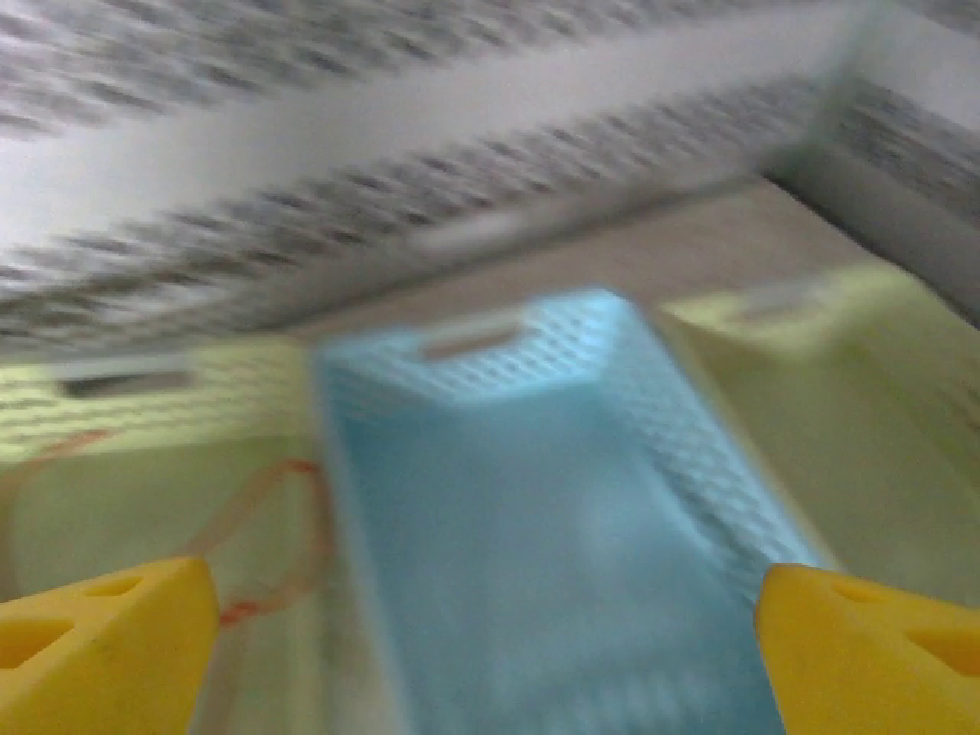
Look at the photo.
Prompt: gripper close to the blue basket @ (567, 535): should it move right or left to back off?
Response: left

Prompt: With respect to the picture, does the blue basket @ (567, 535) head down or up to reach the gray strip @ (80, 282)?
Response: up

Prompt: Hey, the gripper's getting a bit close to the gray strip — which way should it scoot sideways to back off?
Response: right

